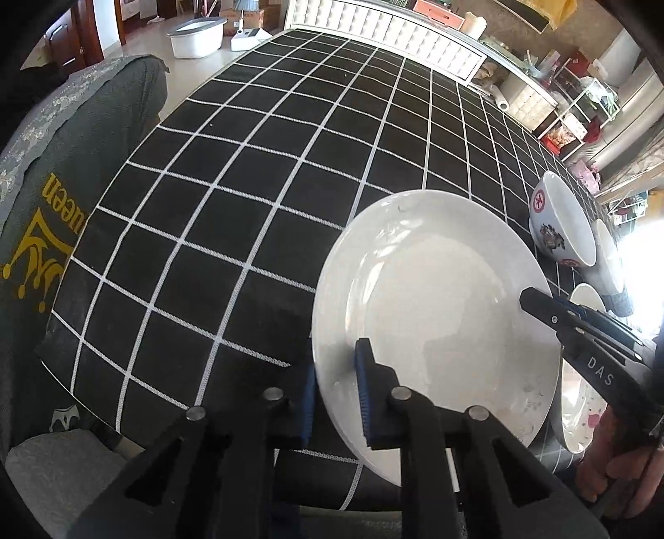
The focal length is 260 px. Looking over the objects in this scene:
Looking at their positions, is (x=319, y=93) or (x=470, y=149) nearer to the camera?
(x=319, y=93)

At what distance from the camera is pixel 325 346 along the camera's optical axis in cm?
11.3

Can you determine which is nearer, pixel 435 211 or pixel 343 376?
pixel 343 376

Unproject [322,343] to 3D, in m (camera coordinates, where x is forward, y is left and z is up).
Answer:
(0.111, 0.006, -0.029)

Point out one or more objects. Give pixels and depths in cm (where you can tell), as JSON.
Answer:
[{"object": "grey-covered chair", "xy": [62, 187]}, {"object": "black checked tablecloth", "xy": [249, 207], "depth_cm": 15.9}, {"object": "plain white plate", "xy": [436, 315], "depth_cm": 15.1}]

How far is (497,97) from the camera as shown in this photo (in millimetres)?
1069

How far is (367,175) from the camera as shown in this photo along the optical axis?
18.9 cm

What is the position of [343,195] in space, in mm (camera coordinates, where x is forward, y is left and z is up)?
(177, -5, 60)

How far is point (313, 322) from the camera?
0.366 feet

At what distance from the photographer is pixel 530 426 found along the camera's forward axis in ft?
0.36

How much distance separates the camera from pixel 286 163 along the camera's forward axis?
0.577 feet

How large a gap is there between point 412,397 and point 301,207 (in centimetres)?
13.7

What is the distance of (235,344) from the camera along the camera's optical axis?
132 mm

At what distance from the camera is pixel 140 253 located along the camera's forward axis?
0.13 metres

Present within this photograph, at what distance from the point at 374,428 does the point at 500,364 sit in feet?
0.46

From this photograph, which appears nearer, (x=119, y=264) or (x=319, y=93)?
(x=119, y=264)

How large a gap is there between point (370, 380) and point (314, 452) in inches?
2.93

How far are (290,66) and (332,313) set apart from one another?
0.988ft
